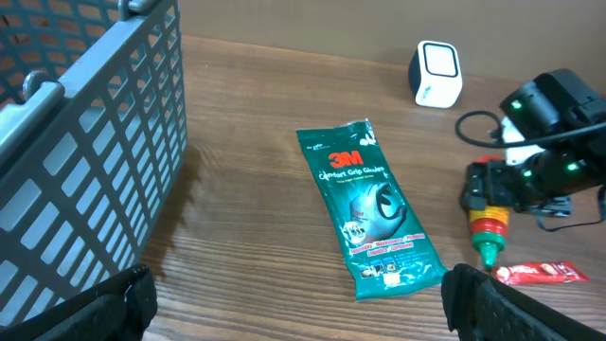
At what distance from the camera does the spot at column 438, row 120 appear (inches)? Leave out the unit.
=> 24.7
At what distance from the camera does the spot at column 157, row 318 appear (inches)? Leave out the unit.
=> 13.3
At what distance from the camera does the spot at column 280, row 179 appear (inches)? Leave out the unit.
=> 18.9
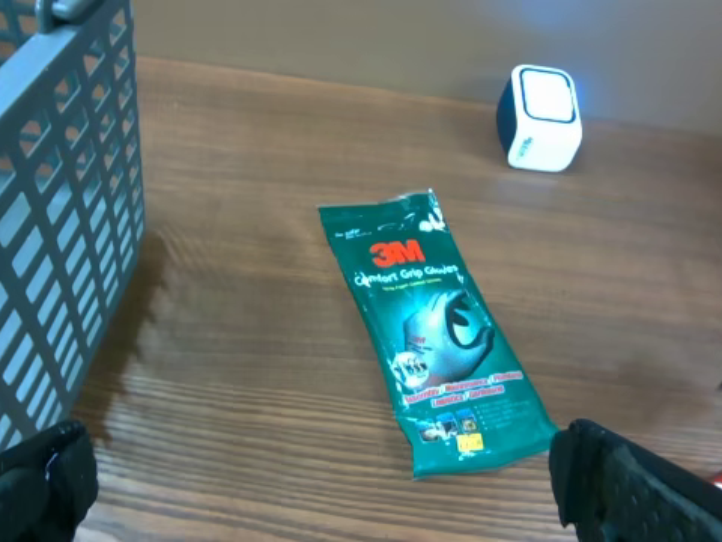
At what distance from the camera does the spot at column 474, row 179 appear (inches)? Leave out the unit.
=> 24.8
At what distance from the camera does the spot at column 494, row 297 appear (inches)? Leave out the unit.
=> 20.2
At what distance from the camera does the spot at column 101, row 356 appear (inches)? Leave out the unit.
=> 15.4
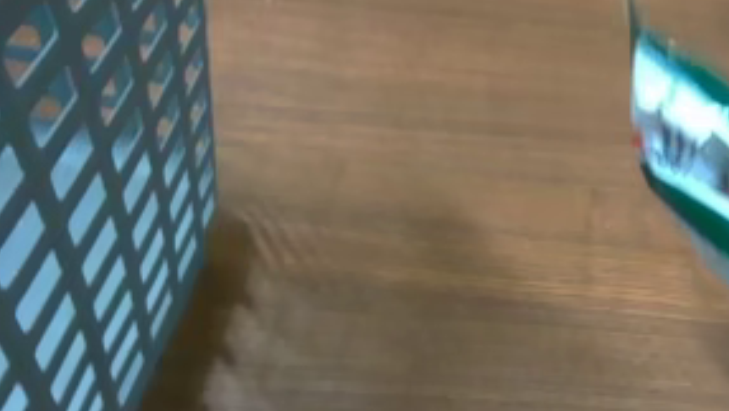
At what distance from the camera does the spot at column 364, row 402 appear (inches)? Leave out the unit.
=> 16.9
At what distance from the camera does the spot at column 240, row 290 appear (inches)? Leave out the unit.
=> 19.0
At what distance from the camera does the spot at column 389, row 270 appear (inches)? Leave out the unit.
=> 19.3
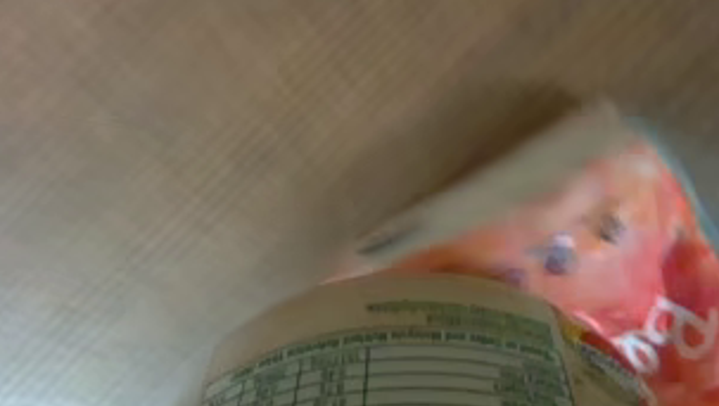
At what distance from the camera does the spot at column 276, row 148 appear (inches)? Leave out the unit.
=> 5.6
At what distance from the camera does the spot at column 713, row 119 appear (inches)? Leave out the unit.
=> 5.1
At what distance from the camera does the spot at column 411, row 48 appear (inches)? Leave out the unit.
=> 5.4
